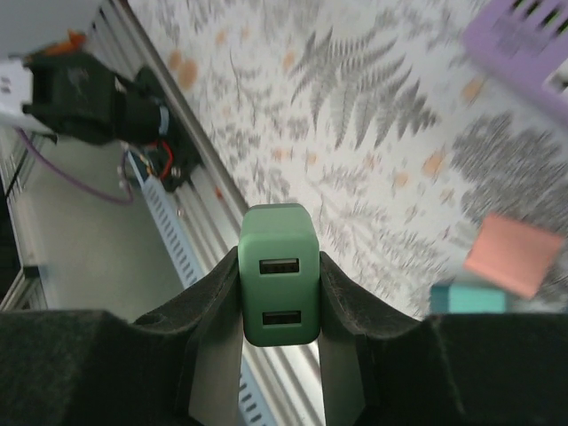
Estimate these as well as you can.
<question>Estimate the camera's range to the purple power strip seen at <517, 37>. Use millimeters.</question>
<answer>212 mm</answer>
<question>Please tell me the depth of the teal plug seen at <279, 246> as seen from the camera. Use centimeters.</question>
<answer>10.7 cm</answer>
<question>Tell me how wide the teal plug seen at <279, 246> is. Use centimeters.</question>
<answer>2.5 cm</answer>
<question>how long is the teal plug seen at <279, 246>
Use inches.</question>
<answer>1.9 in</answer>
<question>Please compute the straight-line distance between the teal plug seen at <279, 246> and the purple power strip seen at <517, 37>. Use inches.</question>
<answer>8.4 in</answer>
